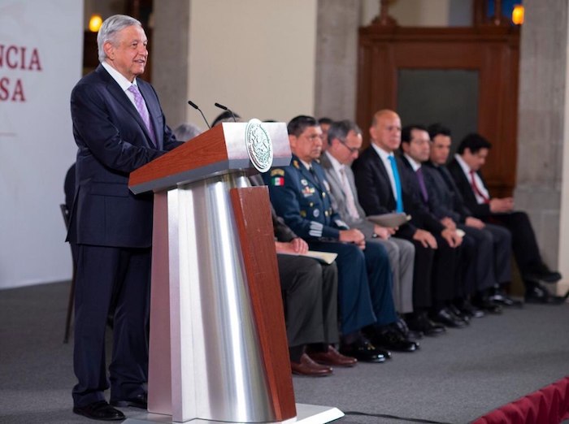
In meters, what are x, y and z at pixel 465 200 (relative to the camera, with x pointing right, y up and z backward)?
(1.48, 0.10, -13.80)

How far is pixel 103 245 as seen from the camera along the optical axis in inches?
250

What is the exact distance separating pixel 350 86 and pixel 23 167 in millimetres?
3830

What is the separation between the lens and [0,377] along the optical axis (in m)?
7.71

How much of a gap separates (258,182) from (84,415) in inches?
98.3

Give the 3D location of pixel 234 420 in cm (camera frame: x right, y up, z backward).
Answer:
(-16, -69, -554)

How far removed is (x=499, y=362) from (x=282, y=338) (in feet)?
12.2

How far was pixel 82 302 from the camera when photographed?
6460 millimetres

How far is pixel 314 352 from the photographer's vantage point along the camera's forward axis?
8903 mm

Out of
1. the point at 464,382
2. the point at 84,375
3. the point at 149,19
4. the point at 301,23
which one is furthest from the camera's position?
the point at 149,19

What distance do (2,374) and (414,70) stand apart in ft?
30.0

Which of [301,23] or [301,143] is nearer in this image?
[301,143]

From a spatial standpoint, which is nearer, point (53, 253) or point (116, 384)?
point (116, 384)

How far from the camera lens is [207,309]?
5.63 metres

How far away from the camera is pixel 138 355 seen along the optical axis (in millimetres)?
6822

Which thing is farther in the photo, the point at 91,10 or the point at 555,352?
the point at 91,10

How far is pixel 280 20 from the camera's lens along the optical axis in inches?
610

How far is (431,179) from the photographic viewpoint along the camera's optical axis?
1242 centimetres

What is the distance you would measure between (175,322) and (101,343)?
0.85 m

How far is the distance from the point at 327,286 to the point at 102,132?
283 centimetres

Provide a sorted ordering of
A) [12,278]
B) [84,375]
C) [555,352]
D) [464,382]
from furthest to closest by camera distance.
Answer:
[12,278]
[555,352]
[464,382]
[84,375]

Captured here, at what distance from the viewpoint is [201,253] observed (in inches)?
223

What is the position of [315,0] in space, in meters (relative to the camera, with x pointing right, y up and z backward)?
(0.29, 1.94, -15.44)
